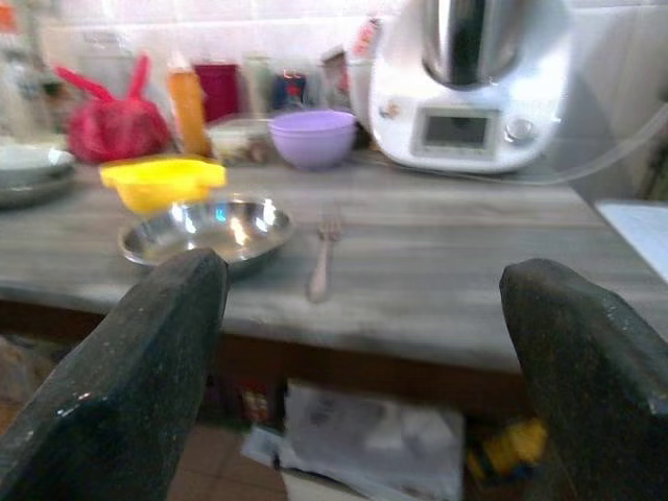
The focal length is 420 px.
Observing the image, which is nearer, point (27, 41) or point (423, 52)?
point (423, 52)

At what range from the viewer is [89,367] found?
5.9 centimetres

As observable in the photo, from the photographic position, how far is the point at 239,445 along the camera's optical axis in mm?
1060

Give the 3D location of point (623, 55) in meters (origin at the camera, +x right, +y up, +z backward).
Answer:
(0.531, 0.342, -0.764)

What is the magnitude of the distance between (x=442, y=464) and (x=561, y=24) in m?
0.701

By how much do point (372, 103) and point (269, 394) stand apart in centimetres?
72.6

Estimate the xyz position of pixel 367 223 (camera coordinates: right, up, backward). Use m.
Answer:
(0.038, 0.021, -0.454)

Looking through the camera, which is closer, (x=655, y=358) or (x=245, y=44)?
(x=655, y=358)

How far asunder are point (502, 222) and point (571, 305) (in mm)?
401

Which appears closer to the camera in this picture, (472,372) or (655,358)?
(655,358)

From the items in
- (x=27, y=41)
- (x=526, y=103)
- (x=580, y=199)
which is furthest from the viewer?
(x=27, y=41)

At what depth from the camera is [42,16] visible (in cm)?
101.2

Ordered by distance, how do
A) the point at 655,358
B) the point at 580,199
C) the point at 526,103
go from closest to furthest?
1. the point at 655,358
2. the point at 580,199
3. the point at 526,103

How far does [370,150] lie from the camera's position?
2.413 ft

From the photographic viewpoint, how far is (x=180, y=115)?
72.1 centimetres

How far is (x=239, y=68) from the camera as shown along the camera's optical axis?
2.886 feet

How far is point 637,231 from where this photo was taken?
424 mm

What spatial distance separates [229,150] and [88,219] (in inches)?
11.02

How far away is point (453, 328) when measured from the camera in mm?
293

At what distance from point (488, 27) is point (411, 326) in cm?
48.0

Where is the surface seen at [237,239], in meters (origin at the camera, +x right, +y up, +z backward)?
(-0.094, 0.004, -0.417)

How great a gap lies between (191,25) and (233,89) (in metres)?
0.193

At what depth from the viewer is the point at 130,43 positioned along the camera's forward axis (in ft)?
3.220
